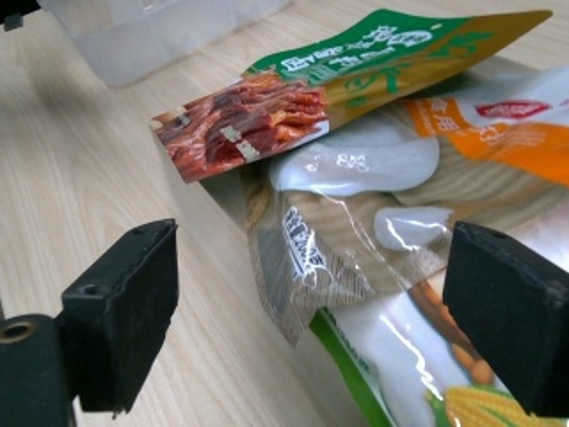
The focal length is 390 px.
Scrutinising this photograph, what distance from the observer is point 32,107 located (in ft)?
1.12

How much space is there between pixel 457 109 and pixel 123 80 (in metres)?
0.27

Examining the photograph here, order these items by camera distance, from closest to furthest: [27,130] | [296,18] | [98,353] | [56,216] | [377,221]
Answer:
[98,353] < [377,221] < [56,216] < [27,130] < [296,18]

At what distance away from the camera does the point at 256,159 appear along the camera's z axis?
19.6cm

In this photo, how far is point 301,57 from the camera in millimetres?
299

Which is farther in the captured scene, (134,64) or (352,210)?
(134,64)

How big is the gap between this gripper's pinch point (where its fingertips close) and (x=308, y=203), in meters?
0.04

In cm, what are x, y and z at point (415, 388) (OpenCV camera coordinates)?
(3.8, 5.1, 11.4)

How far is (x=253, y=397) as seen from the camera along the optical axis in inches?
6.30

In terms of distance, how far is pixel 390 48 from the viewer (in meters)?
0.28

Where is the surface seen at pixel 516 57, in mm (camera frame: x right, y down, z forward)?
(165, -111, 278)

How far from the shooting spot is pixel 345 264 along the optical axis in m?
0.13

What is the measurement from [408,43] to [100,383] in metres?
0.29

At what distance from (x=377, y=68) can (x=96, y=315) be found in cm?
22.5

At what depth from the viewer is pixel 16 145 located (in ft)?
1.00

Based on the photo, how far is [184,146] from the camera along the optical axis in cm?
23.9

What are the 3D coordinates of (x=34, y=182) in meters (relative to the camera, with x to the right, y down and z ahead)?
(-0.181, -0.023, 0.272)

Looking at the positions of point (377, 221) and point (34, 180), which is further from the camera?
point (34, 180)

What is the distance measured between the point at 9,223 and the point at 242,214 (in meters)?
0.16

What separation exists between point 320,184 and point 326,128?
0.04 meters

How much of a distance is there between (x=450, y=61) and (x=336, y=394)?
0.19 metres

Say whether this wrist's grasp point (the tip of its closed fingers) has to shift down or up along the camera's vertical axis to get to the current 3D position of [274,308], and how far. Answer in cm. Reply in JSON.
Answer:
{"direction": "down", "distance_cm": 2.5}

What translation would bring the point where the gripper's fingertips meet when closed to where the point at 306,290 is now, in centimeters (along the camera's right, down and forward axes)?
(0.2, 1.7, 1.7)

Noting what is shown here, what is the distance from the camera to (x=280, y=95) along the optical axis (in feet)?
0.80

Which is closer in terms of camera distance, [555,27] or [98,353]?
[98,353]

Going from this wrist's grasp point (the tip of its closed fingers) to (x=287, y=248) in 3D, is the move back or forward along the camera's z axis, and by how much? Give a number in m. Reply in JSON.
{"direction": "forward", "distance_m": 0.033}

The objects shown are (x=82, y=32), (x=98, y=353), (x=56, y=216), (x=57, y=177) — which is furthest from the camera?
(x=82, y=32)
